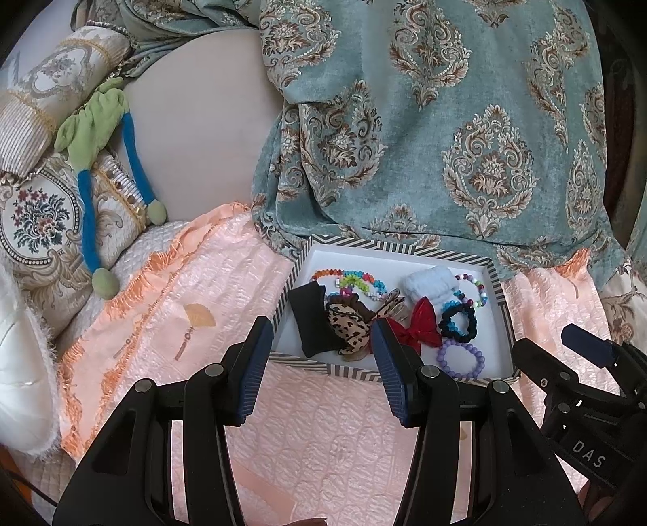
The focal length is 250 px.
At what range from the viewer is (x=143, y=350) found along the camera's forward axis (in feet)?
0.973

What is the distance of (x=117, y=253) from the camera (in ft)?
1.580

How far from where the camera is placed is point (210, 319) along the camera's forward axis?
353 millimetres

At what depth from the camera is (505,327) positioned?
0.280m

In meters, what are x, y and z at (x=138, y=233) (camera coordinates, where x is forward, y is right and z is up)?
(0.565, -0.513, 0.089)

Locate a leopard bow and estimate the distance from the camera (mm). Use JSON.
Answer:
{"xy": [349, 329], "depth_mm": 294}

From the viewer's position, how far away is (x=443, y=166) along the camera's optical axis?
391 mm

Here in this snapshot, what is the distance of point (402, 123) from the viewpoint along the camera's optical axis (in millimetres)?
358

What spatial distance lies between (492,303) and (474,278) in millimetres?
58

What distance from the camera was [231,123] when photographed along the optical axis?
46.3 centimetres

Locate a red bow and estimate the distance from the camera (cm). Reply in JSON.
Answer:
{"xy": [420, 325], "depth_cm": 30.3}

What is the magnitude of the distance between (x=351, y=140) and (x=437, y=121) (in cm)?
17.0

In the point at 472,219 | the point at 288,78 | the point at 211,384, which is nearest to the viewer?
the point at 211,384

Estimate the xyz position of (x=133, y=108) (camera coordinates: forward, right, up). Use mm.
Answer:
(459, -540, 452)

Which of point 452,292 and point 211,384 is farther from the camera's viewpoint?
point 452,292

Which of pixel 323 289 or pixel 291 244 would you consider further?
pixel 291 244

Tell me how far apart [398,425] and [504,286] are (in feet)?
1.063

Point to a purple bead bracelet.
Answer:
(461, 358)

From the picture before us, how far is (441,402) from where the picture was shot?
6.0cm

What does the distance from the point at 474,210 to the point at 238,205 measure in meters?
0.523
